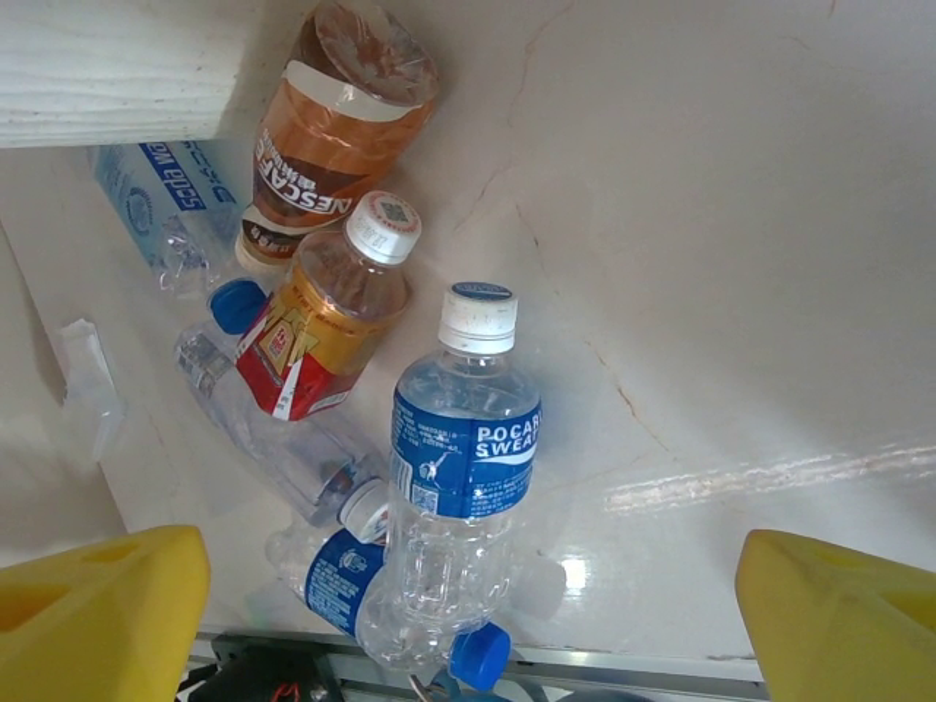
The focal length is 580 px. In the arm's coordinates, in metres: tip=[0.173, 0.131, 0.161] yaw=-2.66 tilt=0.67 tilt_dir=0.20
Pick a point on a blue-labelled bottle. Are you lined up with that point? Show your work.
Blue-labelled bottle: at (465, 408)
Going straight down, the gripper lands at: (722, 348)
Gap right in the picture ≈ -0.078 m
Gap up in the picture ≈ -0.026 m
Picture right, in the arm's axes = (cos(yaw), sin(yaw)) = (cos(-2.66), sin(-2.66)) = (-0.886, -0.463)
Picture up, in the arm's axes = (-sin(yaw), cos(yaw)) = (0.463, -0.886)
Move = gap right * picture right + gap up * picture up = -0.078 * (-0.886, -0.463) + (-0.026) * (0.463, -0.886) = (0.057, 0.059) m
Target = tip + move = (0.173, 0.131) + (0.057, 0.059) = (0.230, 0.190) m
Length of the move = sqrt(0.057^2 + 0.059^2) = 0.082 m
Lined up (within 0.02 m)? 0.082 >= 0.02, so no
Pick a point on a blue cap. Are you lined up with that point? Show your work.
Blue cap: at (478, 651)
Going straight down, the gripper lands at: (722, 348)
Gap right in the picture ≈ -0.082 m
Gap up in the picture ≈ -0.160 m
Picture right, in the arm's axes = (cos(yaw), sin(yaw)) = (cos(-2.66), sin(-2.66)) = (-0.886, -0.463)
Picture up, in the arm's axes = (-sin(yaw), cos(yaw)) = (0.463, -0.886)
Move = gap right * picture right + gap up * picture up = -0.082 * (-0.886, -0.463) + (-0.160) * (0.463, -0.886) = (-0.001, 0.180) m
Target = tip + move = (0.173, 0.131) + (-0.001, 0.180) = (0.172, 0.311) m
Length of the move = sqrt((-0.001)^2 + 0.180^2) = 0.180 m
Lined up (within 0.02 m)? 0.180 >= 0.02, so no
